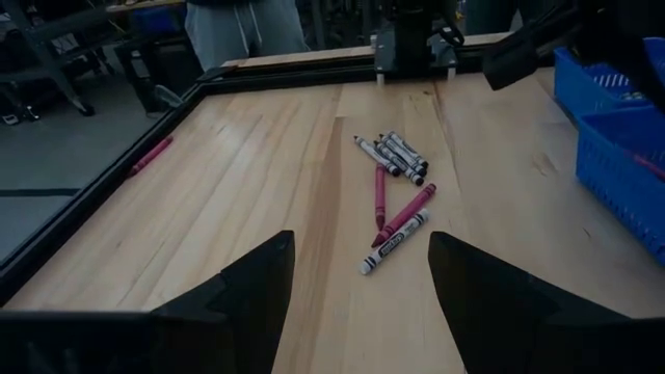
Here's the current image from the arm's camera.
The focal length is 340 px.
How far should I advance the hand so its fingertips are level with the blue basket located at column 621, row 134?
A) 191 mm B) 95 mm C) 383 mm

A

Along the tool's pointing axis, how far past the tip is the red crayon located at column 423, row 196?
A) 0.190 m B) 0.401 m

A

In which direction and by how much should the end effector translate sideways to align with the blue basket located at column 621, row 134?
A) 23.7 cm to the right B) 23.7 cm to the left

A

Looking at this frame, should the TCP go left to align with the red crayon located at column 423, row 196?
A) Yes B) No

B

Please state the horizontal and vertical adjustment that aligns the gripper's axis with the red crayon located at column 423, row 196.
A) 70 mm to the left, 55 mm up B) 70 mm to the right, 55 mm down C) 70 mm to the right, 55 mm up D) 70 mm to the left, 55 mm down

B

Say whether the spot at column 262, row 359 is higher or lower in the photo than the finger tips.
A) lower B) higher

A

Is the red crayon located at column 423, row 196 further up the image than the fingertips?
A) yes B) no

A

